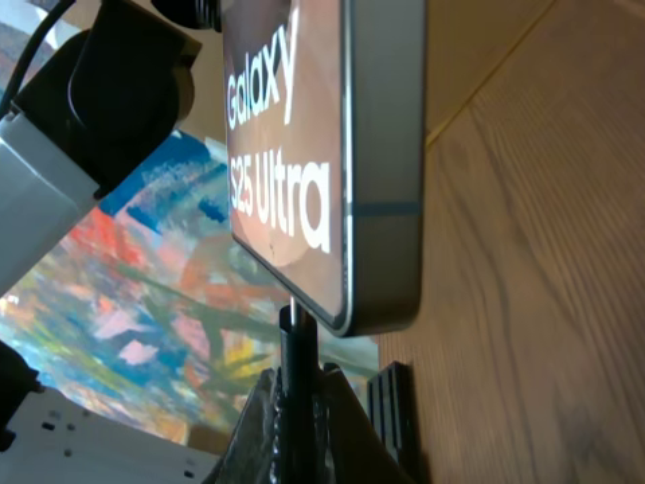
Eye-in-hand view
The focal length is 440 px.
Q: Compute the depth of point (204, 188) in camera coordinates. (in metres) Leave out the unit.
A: 0.847
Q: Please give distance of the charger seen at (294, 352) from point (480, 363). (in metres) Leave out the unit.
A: 0.392
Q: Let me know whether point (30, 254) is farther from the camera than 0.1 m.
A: yes
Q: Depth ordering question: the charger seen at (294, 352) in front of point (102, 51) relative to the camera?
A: yes
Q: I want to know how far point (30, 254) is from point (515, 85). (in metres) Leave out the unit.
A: 0.582
